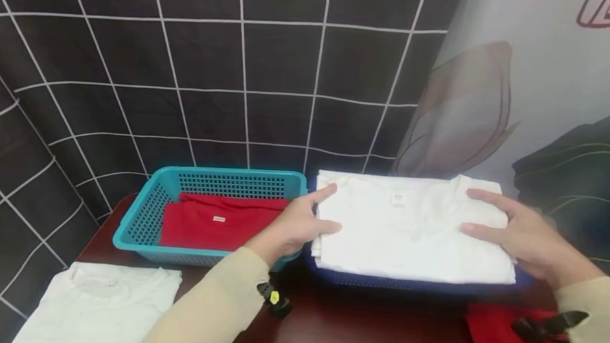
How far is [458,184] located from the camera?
21.84 inches

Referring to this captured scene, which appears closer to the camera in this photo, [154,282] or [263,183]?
[154,282]

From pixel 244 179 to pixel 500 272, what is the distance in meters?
0.504

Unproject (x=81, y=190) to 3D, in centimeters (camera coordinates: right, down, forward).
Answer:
(-49.6, 4.5, 66.0)

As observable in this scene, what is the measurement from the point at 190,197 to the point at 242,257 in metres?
0.388

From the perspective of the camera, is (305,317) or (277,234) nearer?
(277,234)

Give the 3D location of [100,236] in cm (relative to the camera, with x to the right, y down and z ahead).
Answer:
(-44.9, 15.7, 65.0)

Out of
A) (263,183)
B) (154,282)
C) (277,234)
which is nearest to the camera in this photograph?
(277,234)

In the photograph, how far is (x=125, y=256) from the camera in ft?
2.044

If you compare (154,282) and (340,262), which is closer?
(340,262)

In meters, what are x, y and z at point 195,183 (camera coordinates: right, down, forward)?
(-0.259, 0.030, 0.740)

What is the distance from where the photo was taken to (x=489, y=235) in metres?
0.477

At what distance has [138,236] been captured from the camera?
0.597 meters

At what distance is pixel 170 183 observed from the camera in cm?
71.6

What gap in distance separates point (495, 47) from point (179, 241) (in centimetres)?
65.5

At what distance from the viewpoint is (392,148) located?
2.185ft

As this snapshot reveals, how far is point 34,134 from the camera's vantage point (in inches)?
20.09

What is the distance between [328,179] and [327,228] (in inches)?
4.01

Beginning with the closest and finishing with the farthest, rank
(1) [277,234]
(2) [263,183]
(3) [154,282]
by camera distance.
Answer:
(1) [277,234] < (3) [154,282] < (2) [263,183]

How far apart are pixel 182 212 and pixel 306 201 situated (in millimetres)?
348

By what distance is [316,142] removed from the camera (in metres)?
0.663

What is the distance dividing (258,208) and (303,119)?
0.258m

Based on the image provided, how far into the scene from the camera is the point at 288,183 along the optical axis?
0.716m
